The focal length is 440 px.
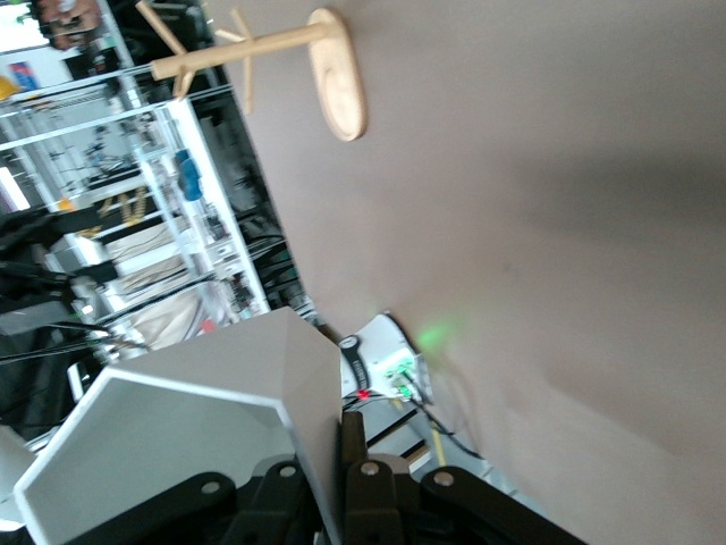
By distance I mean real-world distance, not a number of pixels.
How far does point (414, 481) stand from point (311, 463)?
0.028m

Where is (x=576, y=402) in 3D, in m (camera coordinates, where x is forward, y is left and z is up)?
(0.603, -0.291, -0.177)

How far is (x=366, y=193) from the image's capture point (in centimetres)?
89.4

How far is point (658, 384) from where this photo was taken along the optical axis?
1.549 feet

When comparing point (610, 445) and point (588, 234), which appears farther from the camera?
point (610, 445)

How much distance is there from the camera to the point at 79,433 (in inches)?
5.49

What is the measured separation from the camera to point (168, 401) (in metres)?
0.167

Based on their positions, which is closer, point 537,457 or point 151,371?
point 151,371

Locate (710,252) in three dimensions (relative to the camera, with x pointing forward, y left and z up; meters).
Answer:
(0.366, -0.291, 0.018)

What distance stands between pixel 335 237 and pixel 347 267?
0.085 meters

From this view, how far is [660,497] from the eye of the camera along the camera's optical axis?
1.783 feet

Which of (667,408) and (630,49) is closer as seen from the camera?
(630,49)

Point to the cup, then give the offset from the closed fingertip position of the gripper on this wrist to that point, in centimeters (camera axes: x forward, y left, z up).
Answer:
(193, 443), offset (1.0, 5.8, -0.8)

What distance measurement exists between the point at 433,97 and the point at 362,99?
186mm

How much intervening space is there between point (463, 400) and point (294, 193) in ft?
2.520

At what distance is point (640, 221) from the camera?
41.0cm

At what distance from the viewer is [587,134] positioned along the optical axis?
1.387 ft

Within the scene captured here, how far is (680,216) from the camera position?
1.236 feet
